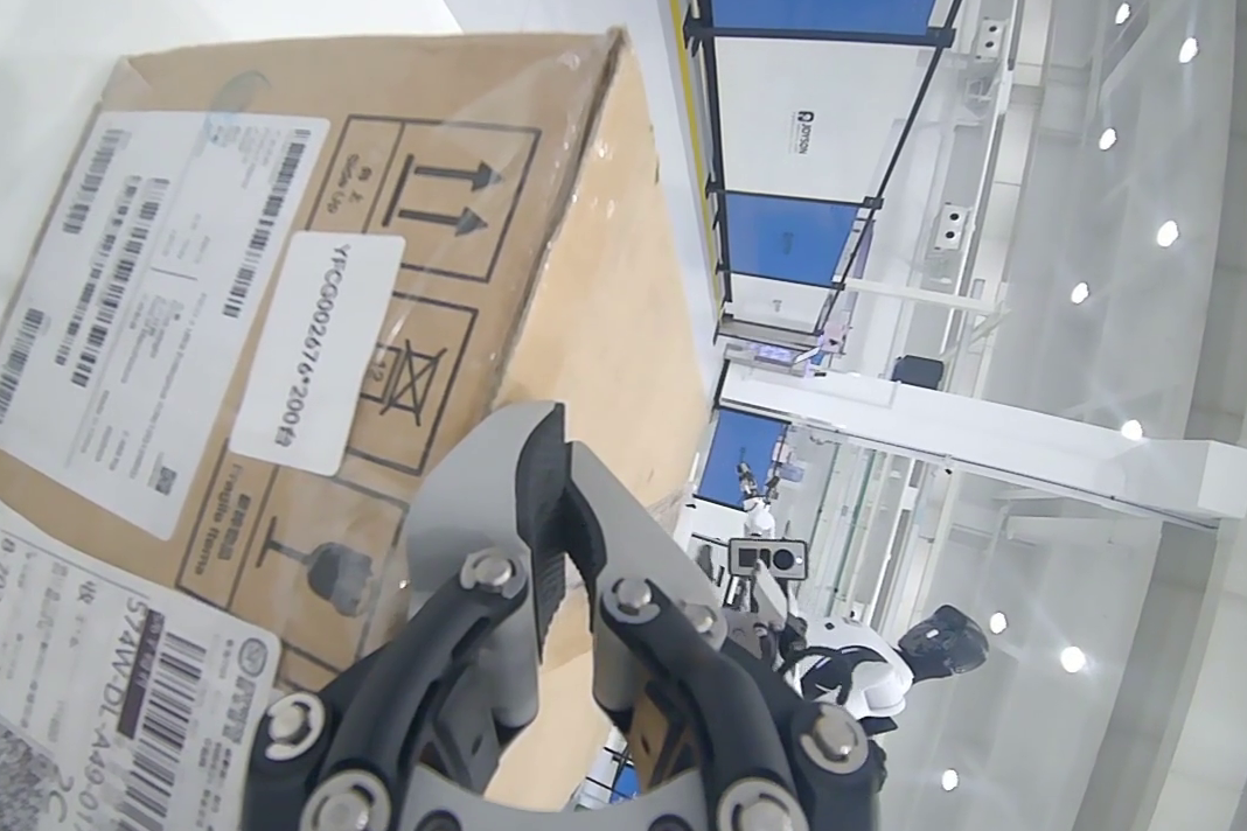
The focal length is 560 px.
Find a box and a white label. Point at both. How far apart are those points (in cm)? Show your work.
Box: at (297, 262), depth ≈ 11.8 cm
White label: at (131, 321), depth ≈ 13.0 cm
Offset across the image ≈ 4.7 cm
Depth offset = 13.0 - 11.8 = 1.2 cm
Straight-line distance = √(offset across the image² + depth offset²) = √(4.7² + 1.2²) = 4.9 cm
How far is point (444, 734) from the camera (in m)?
0.075
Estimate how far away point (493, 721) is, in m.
0.090
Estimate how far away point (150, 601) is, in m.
0.115
